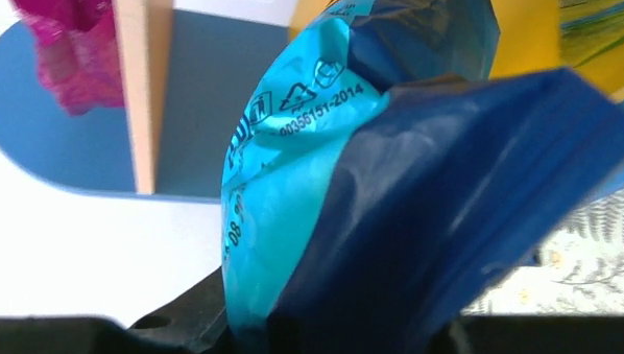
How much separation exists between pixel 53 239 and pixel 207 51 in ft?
2.12

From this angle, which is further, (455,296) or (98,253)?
(98,253)

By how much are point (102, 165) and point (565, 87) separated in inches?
14.09

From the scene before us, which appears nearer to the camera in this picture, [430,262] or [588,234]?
[430,262]

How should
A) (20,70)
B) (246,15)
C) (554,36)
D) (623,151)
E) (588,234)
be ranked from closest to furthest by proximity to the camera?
(623,151)
(554,36)
(20,70)
(588,234)
(246,15)

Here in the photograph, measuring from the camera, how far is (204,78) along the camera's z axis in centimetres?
41.6

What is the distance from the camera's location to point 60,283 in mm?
861

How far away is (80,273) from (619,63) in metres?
0.92

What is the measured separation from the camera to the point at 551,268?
1.528 ft

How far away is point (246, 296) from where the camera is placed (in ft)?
0.24

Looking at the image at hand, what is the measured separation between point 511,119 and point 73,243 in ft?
3.18

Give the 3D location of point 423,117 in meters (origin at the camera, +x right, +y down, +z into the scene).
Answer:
(0.016, -0.009, 0.065)

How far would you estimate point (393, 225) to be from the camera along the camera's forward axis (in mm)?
66

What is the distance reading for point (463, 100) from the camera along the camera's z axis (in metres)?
0.06

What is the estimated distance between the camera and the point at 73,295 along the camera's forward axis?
0.86 m

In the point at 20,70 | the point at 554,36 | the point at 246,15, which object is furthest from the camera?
the point at 246,15

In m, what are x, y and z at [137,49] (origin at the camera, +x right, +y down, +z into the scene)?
(-0.079, -0.057, 0.200)

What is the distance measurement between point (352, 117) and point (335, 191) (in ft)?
0.04

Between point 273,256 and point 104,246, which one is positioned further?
point 104,246

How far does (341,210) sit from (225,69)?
38.6cm

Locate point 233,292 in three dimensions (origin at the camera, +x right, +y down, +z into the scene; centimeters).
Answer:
(-1.3, 2.0, 7.6)

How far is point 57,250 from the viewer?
870mm

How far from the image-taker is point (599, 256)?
41.5 cm
